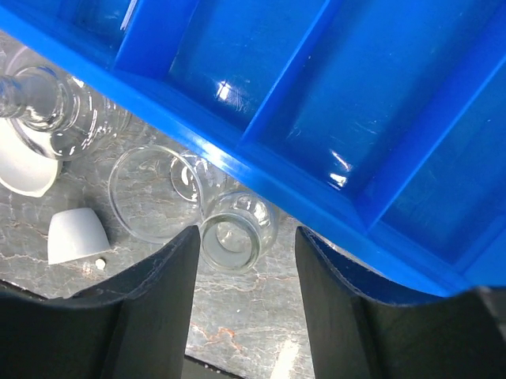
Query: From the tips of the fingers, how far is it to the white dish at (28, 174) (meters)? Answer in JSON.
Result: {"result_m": 0.204}
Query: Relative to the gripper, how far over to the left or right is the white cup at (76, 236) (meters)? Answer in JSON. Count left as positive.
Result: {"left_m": 0.130}
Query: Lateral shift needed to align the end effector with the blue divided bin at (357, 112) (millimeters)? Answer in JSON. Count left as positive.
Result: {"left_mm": -73}
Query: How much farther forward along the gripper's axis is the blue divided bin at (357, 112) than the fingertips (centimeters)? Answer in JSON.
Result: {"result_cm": 9.1}
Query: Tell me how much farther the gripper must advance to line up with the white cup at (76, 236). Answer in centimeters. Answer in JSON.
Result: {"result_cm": 4.3}
